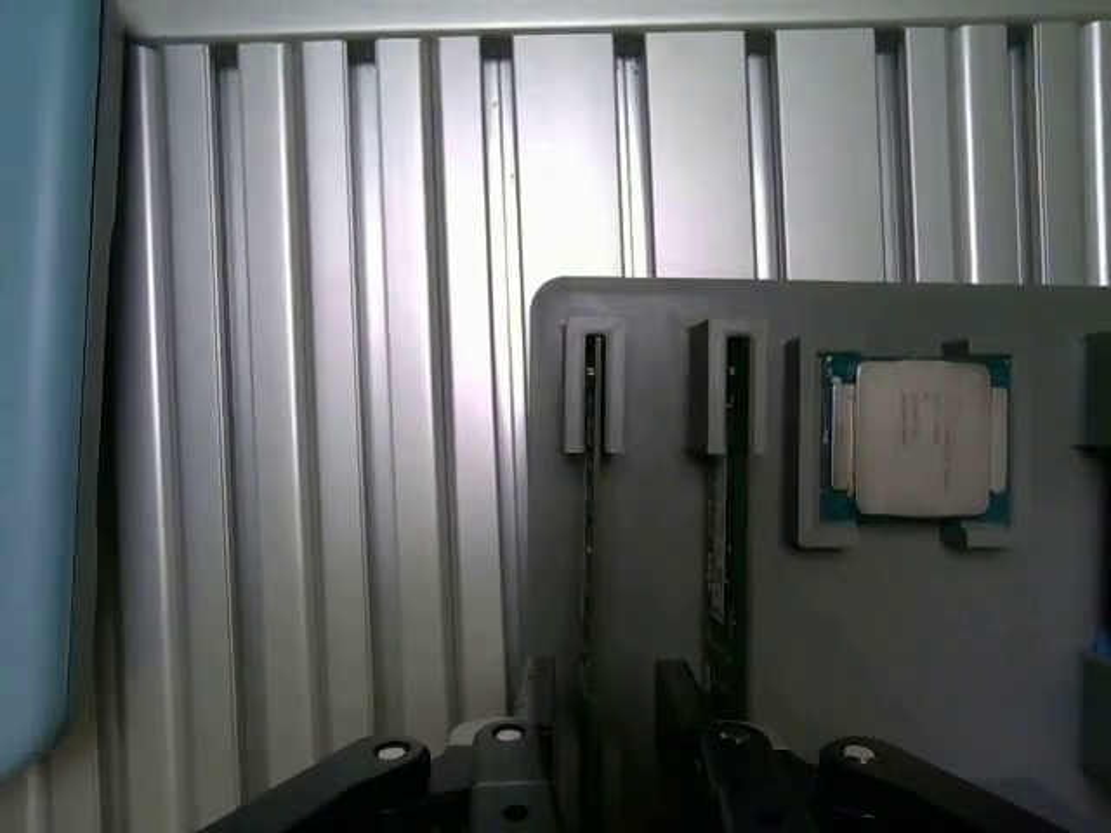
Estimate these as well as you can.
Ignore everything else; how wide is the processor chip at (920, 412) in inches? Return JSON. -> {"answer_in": 1.5}
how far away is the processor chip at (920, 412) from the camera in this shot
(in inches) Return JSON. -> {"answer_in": 7.2}
